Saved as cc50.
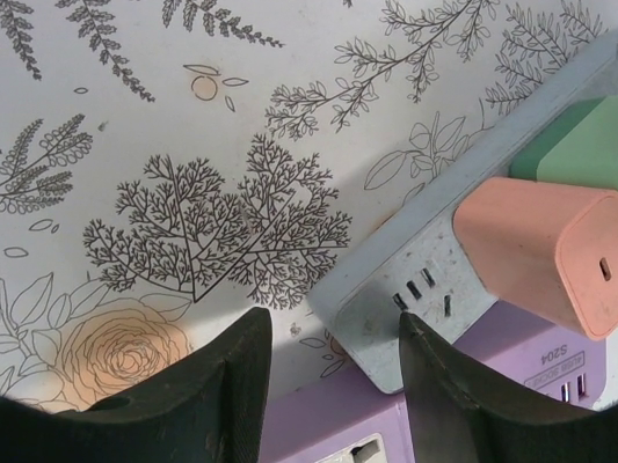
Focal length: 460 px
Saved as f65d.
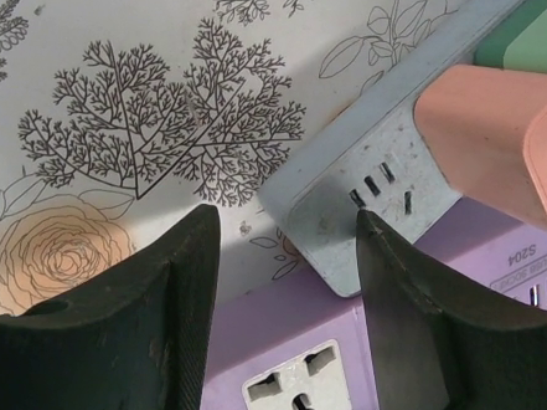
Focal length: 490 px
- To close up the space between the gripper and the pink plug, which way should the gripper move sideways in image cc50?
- Right
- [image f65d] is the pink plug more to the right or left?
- Right
